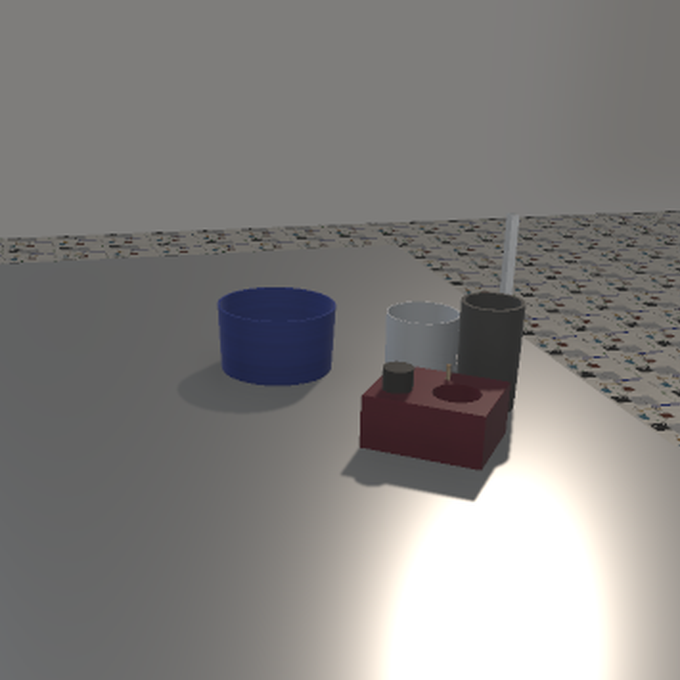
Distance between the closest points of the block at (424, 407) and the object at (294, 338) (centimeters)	10
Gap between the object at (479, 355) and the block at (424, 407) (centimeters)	3
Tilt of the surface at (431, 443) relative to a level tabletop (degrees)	90
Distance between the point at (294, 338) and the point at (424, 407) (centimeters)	19
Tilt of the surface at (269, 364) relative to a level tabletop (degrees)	87
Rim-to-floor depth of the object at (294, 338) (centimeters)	6
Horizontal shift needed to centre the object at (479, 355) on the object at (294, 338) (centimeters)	22
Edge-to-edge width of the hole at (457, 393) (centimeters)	4
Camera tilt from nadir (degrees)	71
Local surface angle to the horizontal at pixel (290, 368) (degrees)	87
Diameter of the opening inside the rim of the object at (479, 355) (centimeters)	5
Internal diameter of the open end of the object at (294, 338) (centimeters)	11
